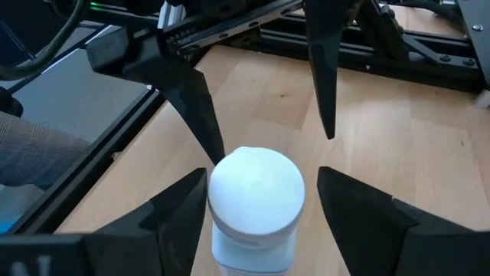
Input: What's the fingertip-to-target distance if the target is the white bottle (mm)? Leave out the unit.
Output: 13
